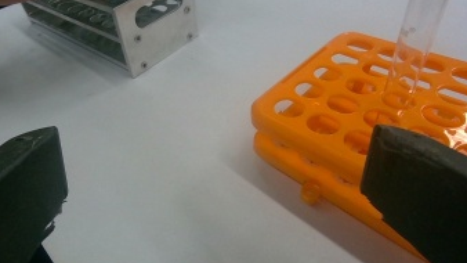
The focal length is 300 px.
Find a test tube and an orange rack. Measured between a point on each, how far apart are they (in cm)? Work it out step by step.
Test tube: at (423, 29), depth ≈ 14.5 cm
Orange rack: at (317, 114), depth ≈ 17.6 cm
Difference across the image ≈ 5.5 cm
Depth difference = 17.6 - 14.5 = 3.1 cm
Total distance = √(difference across the image² + depth difference²) = √(5.5² + 3.1²) = 6.3 cm
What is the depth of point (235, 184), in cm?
20.8
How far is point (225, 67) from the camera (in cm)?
30.6
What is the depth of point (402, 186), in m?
0.073
